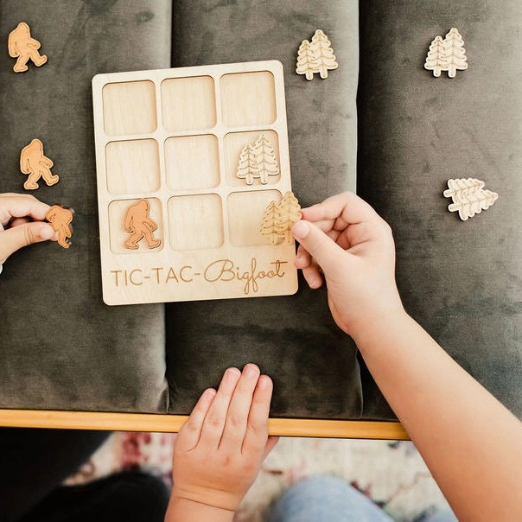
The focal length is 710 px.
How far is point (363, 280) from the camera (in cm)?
48.0
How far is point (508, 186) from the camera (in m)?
0.52
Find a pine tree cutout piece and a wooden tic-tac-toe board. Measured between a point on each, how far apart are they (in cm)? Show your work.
Pine tree cutout piece: pixel (468, 196), depth: about 51.4 cm
Wooden tic-tac-toe board: pixel (192, 183), depth: about 53.5 cm
Offset in the image plane: about 19.9 cm
Depth offset = 53.5 - 51.4 = 2.1 cm
Distance = sqrt(offset in the image plane^2 + depth offset^2) = sqrt(19.9^2 + 2.1^2) = 20.0 cm
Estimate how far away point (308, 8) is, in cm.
53.8
